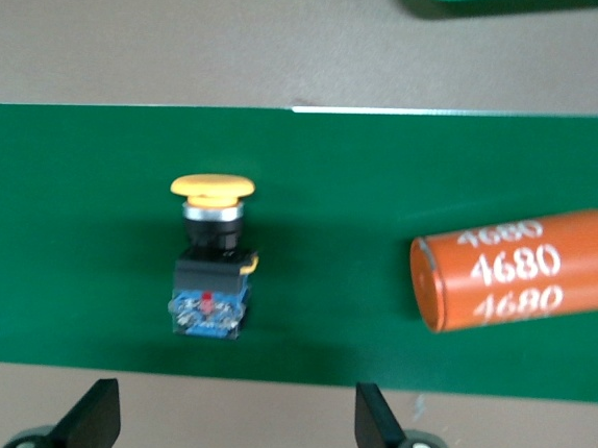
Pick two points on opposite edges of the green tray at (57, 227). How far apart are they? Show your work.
Physical size: about 14.4 cm
Edges: (261, 379), (268, 110)
Size in pixels = sqrt((268 - 261)^2 + (379 - 110)^2) = 269 px
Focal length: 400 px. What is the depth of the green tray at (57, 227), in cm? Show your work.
Depth = focal length * physical size / size in pixels = 400 * 14.4 / 269 = 21.4 cm
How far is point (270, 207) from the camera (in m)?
0.208
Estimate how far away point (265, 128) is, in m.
0.200
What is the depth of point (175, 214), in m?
0.212
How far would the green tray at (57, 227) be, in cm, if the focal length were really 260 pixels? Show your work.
Depth = focal length * physical size / size in pixels = 260 * 14.4 / 269 = 13.9 cm
